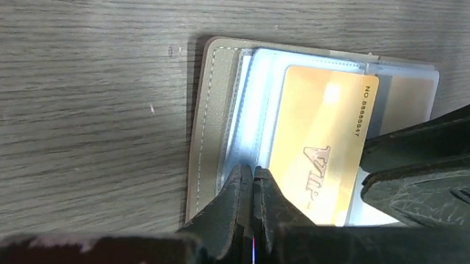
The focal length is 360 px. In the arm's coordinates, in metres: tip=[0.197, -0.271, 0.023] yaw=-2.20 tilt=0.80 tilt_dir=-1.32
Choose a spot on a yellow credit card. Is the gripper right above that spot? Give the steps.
Yellow credit card: at (326, 105)
Spot straight below the gripper: (237, 167)
Gap right in the image ≈ 0.038 m
Gap up in the image ≈ 0.026 m
Image right, in the arm's axes = (cos(yaw), sin(yaw)) = (cos(-2.20), sin(-2.20)) = (-0.589, -0.808)
Image up, in the arm's axes = (-sin(yaw), cos(yaw)) = (0.808, -0.589)
Move = gap right * image right + gap up * image up = 0.038 * (-0.589, -0.808) + 0.026 * (0.808, -0.589) = (-0.001, -0.046) m
New position = tip + move = (0.197, -0.271) + (-0.001, -0.046) = (0.196, -0.317) m
Distance to move = sqrt((-0.001)^2 + (-0.046)^2) = 0.046 m
Lined up (within 0.02 m)? 0.046 >= 0.02, so no
